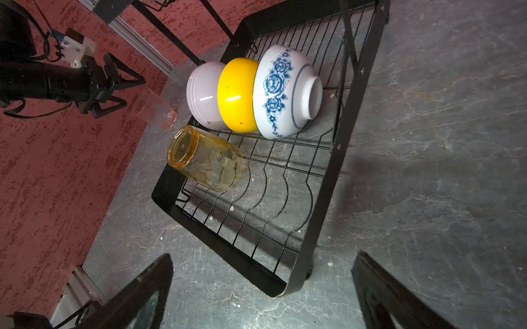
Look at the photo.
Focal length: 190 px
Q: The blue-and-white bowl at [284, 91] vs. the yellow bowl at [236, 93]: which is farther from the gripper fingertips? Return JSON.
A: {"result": "yellow bowl"}
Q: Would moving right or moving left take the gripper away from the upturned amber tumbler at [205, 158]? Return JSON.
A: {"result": "right"}
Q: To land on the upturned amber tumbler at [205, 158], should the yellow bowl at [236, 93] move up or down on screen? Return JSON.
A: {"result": "down"}
